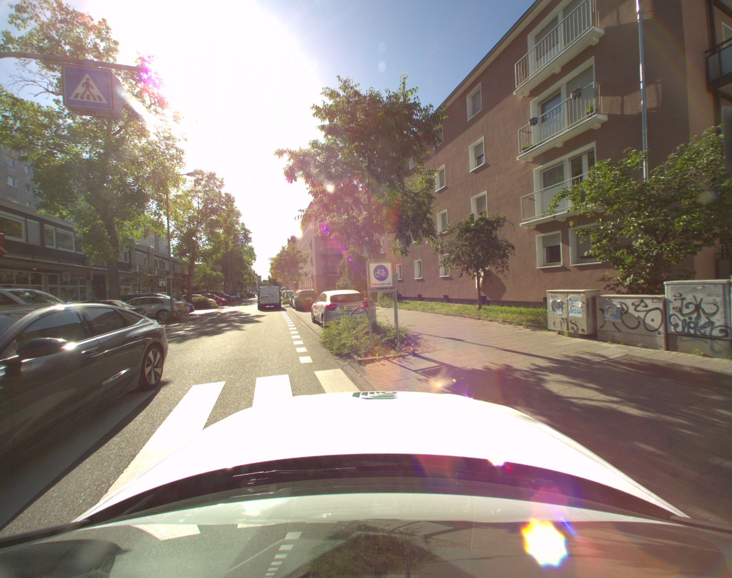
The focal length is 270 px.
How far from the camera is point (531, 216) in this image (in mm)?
11774

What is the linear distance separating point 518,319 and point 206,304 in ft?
93.5

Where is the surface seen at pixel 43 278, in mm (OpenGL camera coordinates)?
(-21865, 585, -18252)

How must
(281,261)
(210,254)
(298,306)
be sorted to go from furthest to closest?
(281,261), (210,254), (298,306)

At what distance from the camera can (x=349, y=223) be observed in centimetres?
865

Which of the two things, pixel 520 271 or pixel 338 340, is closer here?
pixel 338 340

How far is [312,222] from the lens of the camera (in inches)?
334

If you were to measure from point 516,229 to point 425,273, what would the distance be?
9.45 meters

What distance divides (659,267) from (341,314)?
7.70 metres

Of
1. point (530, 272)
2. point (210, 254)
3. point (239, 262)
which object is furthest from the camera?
point (239, 262)

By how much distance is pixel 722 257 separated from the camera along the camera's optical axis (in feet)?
25.6

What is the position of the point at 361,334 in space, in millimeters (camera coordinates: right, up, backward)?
(-227, -1157, -6813)

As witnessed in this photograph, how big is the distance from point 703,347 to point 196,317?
22.0 meters

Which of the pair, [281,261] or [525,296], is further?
[281,261]

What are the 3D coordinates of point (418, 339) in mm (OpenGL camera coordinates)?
(1289, -1395, -7363)

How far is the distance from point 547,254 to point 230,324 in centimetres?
1438

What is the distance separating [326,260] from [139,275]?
76.5 ft

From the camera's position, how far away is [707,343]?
4723 mm

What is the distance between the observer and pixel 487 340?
6850mm

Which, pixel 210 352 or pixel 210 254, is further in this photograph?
pixel 210 254

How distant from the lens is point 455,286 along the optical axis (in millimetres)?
16816

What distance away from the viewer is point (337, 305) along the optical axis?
31.8 ft

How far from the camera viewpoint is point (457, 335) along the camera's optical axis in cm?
760
